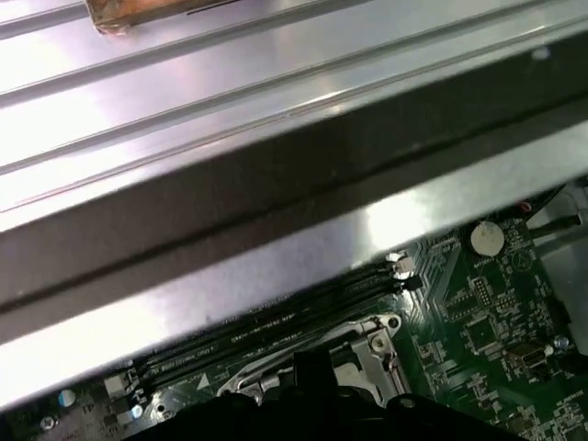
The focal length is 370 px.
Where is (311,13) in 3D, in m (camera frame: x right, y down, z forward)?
(0.013, -0.134, 0.229)

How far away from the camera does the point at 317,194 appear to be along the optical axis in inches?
1.76

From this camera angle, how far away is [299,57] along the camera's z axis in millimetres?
225

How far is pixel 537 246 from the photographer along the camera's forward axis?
0.23m

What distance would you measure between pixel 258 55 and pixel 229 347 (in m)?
0.17

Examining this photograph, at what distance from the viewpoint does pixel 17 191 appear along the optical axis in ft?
0.66

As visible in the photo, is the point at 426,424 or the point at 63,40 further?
the point at 63,40

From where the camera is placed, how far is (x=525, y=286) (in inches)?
8.11

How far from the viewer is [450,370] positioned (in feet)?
0.65

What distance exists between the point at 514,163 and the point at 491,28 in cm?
24.8

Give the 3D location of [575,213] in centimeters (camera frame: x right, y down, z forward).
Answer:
(18.0, -0.7, 22.9)

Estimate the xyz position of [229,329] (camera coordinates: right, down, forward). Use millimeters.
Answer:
(-32, 53, 185)

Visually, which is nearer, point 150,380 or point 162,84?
point 150,380

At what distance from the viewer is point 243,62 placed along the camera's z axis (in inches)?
8.72

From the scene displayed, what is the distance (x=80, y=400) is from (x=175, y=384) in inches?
1.79

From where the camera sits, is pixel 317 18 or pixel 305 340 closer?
pixel 305 340

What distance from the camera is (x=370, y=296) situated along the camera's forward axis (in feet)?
0.63

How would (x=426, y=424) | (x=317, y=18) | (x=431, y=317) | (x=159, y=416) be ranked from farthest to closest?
(x=317, y=18)
(x=431, y=317)
(x=159, y=416)
(x=426, y=424)

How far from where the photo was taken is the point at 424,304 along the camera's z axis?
19.9 cm

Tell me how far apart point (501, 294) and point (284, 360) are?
4.99 inches

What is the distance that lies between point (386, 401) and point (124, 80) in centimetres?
23.0

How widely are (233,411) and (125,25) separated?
0.718 feet

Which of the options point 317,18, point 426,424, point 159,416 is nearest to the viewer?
point 426,424
